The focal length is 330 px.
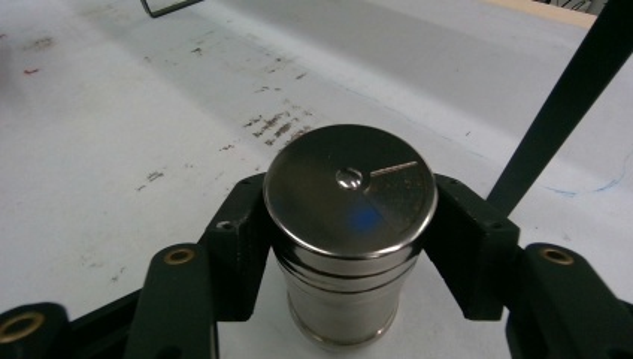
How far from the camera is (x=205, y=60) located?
26.9cm

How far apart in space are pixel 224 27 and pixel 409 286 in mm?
286

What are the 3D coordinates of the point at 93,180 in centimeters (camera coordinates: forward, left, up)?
(18.6, 12.9, 0.0)

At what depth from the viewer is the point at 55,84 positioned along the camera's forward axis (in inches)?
10.06

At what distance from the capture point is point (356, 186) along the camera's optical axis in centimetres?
7.9

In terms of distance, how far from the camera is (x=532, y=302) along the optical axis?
6.1 cm

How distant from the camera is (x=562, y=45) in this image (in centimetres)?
26.4

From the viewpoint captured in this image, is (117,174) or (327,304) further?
(117,174)

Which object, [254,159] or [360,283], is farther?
[254,159]

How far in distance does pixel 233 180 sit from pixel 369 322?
11.5cm

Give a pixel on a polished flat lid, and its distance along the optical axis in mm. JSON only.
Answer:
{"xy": [348, 192], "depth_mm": 78}

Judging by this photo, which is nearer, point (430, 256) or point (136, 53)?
point (430, 256)

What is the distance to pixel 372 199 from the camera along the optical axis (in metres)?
0.076

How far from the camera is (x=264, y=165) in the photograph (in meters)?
0.188

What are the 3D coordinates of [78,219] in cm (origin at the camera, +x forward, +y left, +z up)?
(16.9, 12.4, -2.1)

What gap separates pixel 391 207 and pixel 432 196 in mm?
11

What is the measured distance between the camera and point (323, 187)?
0.079 metres

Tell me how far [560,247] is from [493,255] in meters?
0.013
